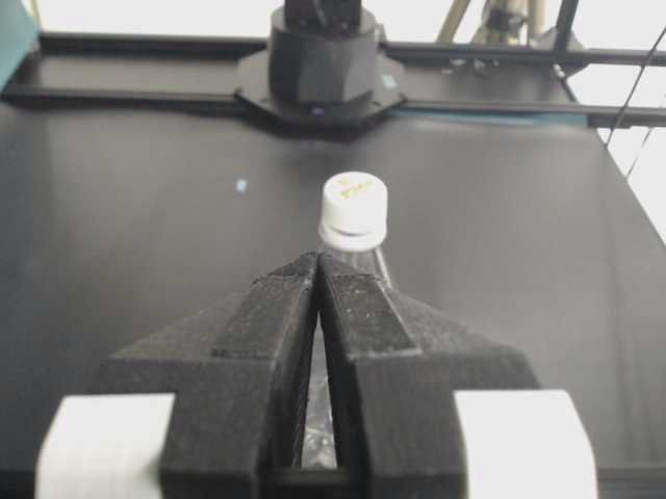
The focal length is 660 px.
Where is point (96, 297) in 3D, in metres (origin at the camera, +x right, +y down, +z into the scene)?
(-0.152, 0.036, 0.447)

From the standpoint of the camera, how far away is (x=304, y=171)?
23.42 inches

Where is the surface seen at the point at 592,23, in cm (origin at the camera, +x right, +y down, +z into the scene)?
(34.4, -28.2, 83.6)

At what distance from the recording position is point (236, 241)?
1.642ft

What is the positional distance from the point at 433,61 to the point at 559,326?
45.7 cm

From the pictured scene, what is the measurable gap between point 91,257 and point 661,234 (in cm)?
44.1

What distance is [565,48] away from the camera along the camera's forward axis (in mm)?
794

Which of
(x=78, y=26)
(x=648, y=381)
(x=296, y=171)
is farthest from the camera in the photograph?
(x=78, y=26)

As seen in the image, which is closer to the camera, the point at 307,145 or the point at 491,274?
the point at 491,274

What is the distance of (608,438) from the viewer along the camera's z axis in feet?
1.177

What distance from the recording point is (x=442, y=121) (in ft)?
2.259

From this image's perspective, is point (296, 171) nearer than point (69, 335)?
No

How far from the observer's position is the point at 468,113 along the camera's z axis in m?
0.690

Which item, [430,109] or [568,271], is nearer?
[568,271]

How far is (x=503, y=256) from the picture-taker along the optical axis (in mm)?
493

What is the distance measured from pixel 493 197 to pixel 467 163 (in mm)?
61

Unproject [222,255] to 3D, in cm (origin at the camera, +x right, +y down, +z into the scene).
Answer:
(-7.3, 0.7, 48.6)

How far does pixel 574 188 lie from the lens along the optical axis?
1.897 feet

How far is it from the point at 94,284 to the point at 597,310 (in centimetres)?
34.5

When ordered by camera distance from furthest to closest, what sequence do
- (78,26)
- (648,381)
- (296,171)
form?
(78,26)
(296,171)
(648,381)

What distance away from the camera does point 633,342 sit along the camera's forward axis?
0.420 meters

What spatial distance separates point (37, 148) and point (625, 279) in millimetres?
520

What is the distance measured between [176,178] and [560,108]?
1.297ft
